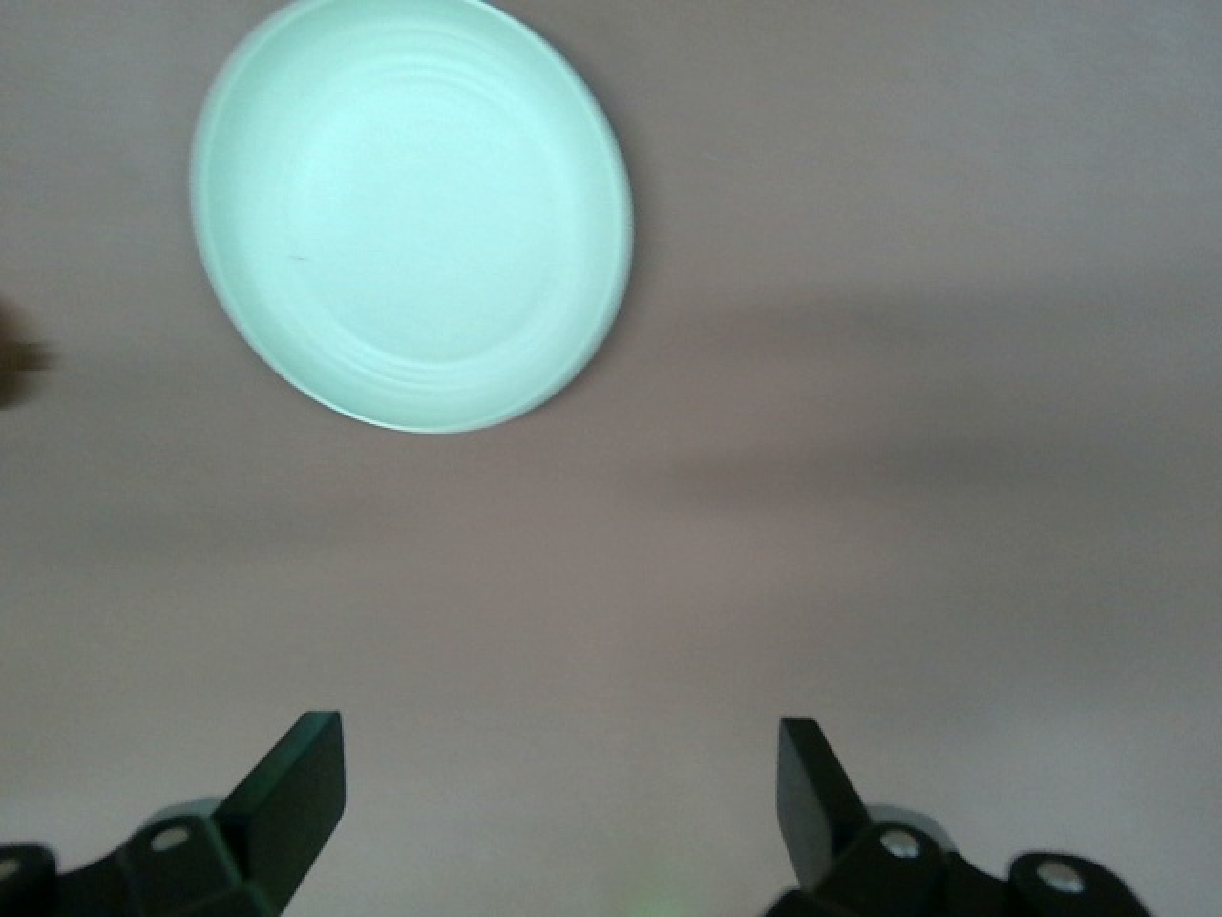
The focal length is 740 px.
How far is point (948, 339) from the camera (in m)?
0.43
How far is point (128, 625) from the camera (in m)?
0.50
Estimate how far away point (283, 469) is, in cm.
46.1
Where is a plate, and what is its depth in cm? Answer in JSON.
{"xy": [413, 195], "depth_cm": 40.1}
